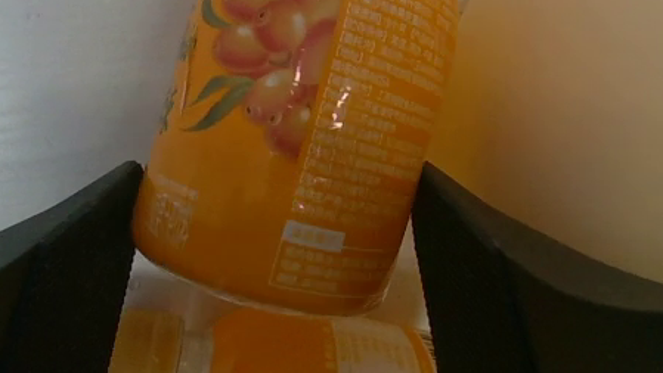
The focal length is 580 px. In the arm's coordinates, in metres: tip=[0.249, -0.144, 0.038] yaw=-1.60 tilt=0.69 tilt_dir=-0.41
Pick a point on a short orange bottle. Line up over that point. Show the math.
Short orange bottle: pixel (300, 87)
Where the gripper would land: (270, 201)
Gap right in the picture ≈ -0.003 m
Gap up in the picture ≈ 0.036 m
Picture right, in the arm's axes = (cos(yaw), sin(yaw)) = (cos(-1.60), sin(-1.60)) = (-0.029, -1.000)
Picture up, in the arm's axes = (-sin(yaw), cos(yaw)) = (1.000, -0.029)
Move = gap right × picture right + gap up × picture up = -0.003 × (-0.029, -1.000) + 0.036 × (1.000, -0.029) = (0.036, 0.002) m
New position = tip + move = (0.249, -0.144) + (0.036, 0.002) = (0.285, -0.142) m
Distance to move = √(0.036² + 0.002²) = 0.036 m
Lined up already (within 0.02 m)? 0.036 ≥ 0.02, so no
